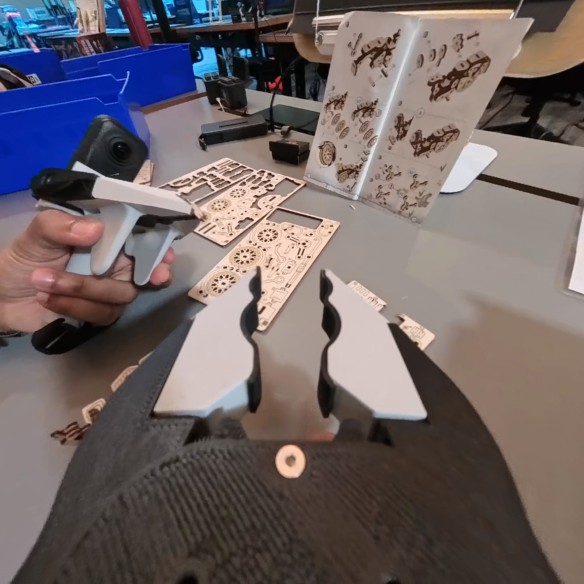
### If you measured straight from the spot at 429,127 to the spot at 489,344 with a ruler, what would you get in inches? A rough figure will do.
8 inches.

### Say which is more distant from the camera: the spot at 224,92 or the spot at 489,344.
The spot at 224,92.

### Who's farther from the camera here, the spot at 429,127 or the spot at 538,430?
The spot at 429,127.

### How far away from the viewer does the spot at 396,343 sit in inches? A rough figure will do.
3 inches.

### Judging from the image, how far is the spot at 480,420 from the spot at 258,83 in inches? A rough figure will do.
121 inches.

